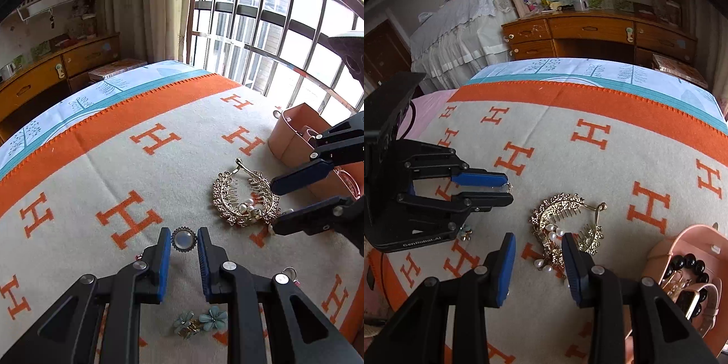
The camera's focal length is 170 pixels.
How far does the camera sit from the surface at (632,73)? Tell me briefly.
The scene depth at the surface at (632,73) is 27.5 centimeters.
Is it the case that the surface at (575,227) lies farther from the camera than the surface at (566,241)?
yes
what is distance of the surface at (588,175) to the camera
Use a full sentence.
From where the picture was taken, the surface at (588,175) is about 18.4 centimeters away.
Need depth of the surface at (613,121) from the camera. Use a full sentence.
The photo places the surface at (613,121) at a depth of 21.4 centimeters.
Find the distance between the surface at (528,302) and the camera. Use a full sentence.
Measured from the camera, the surface at (528,302) is 13.3 centimeters away.
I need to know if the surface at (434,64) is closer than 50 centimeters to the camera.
no
